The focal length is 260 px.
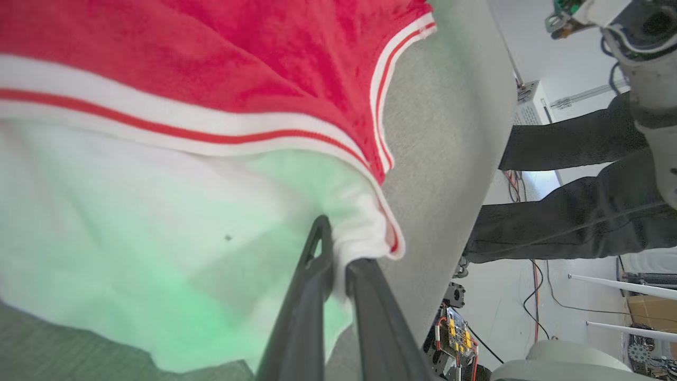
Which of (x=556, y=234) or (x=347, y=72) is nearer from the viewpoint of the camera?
(x=347, y=72)

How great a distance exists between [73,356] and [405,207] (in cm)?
21.7

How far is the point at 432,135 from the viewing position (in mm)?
278

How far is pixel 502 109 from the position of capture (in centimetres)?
44.0

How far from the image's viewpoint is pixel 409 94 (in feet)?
0.84

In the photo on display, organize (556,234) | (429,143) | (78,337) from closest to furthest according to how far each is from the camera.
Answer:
1. (78,337)
2. (429,143)
3. (556,234)

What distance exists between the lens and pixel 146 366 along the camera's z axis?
0.11 metres

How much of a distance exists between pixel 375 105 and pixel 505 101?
392 mm

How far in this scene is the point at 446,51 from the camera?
328 mm

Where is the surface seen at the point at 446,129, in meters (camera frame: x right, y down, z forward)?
(0.129, -0.061, 0.302)

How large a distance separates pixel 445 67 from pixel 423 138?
0.394ft

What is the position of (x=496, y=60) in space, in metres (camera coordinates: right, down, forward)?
(0.282, -0.213, 0.449)

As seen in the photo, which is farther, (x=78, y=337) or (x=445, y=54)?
(x=445, y=54)

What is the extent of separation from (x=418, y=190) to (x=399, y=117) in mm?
71

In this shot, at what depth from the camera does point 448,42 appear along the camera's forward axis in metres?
0.33

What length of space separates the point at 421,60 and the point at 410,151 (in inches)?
4.44

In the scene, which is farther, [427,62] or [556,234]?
[556,234]

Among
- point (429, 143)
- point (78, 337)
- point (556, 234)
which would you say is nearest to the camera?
point (78, 337)

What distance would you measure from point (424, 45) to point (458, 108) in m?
0.09

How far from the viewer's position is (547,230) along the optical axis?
622mm

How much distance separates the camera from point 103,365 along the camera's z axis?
97 millimetres

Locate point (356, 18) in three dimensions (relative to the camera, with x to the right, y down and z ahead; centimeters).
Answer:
(1.5, -11.4, 18.0)

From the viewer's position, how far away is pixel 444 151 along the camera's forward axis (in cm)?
29.3
